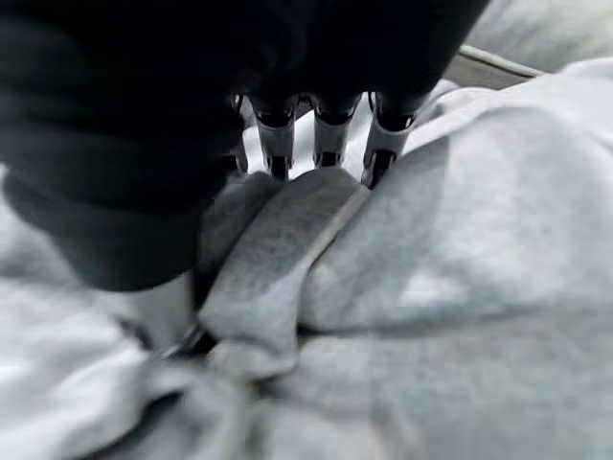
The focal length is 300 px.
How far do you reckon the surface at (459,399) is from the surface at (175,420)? 6.9 cm.
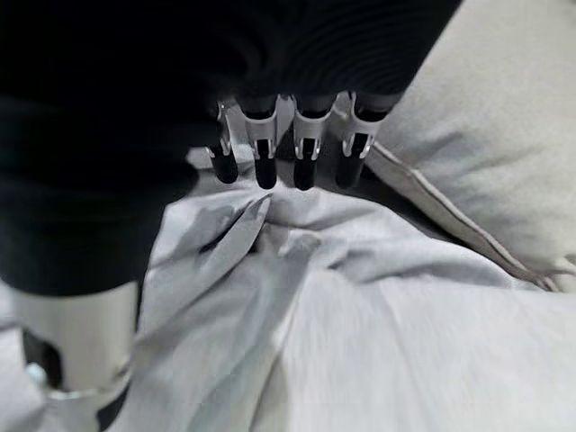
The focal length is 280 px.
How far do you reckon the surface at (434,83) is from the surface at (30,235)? 25.9 cm.
